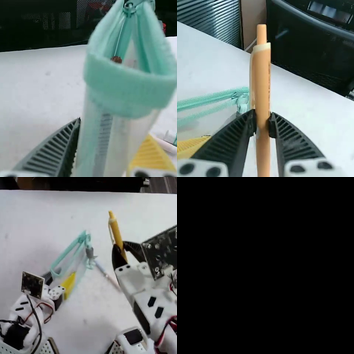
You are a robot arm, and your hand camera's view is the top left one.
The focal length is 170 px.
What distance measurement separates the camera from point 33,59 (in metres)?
0.45

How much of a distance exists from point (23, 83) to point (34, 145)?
16.0 cm

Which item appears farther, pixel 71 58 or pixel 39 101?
pixel 71 58

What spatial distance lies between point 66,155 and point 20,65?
1.251ft

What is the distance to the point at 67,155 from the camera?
95mm

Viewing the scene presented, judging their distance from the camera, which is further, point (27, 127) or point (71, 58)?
point (71, 58)

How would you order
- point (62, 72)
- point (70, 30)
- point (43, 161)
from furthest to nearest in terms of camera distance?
point (70, 30)
point (62, 72)
point (43, 161)

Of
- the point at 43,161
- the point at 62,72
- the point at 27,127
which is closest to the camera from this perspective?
the point at 43,161

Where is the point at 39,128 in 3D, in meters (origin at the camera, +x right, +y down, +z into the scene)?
(-0.085, 0.070, 0.293)

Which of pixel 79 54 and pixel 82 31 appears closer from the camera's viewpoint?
pixel 79 54

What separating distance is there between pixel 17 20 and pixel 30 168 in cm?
60.8

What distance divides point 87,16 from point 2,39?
0.33 meters

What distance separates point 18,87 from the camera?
0.37m

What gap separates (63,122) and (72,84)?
0.11 meters

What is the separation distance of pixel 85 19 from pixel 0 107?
1.549ft

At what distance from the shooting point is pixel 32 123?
0.989ft

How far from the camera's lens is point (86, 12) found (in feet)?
2.06

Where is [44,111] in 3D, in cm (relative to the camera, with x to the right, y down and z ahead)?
(-8.4, 4.4, 32.1)

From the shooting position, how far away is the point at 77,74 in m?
0.41

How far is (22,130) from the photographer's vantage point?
0.29 metres

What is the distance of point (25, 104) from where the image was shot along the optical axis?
33.2 cm

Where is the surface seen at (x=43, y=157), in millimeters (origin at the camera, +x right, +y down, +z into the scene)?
(-24, 36, 87)

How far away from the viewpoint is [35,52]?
1.565 ft
